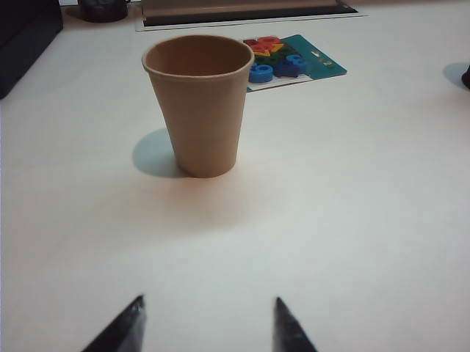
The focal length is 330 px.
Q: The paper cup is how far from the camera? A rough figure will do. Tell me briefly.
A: 9 inches from the camera.
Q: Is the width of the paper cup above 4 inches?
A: No
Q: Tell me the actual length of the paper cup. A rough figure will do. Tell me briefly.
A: Roughly 4 inches at its longest.
